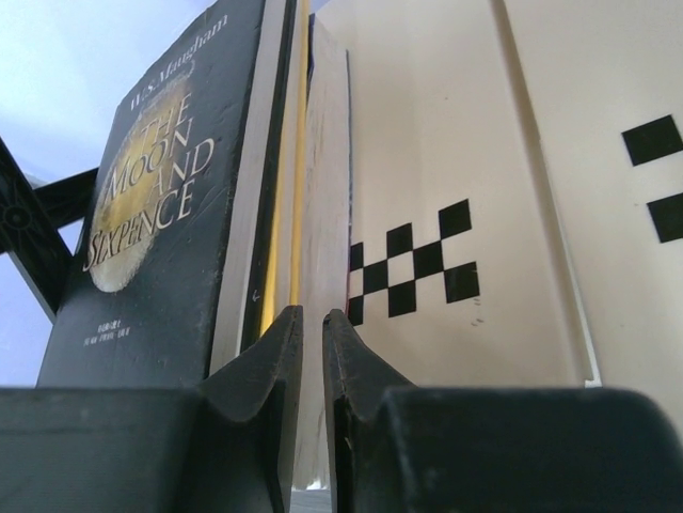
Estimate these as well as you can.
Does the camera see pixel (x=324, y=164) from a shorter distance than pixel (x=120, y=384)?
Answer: no
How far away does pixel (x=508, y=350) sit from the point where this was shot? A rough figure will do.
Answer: around 14 cm
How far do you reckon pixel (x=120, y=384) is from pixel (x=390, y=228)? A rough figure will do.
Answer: around 12 cm
